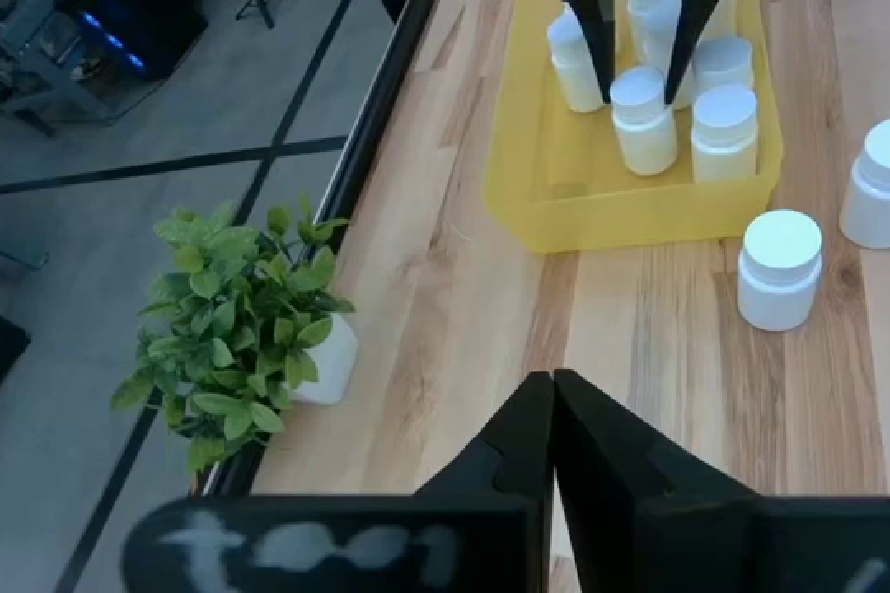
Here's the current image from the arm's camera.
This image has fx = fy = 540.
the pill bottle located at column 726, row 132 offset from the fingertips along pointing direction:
23 centimeters
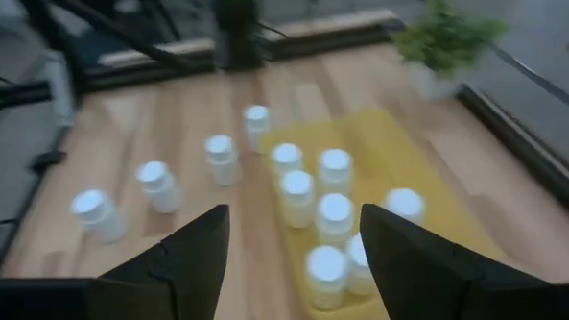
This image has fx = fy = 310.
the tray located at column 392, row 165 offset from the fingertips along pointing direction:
33 centimeters
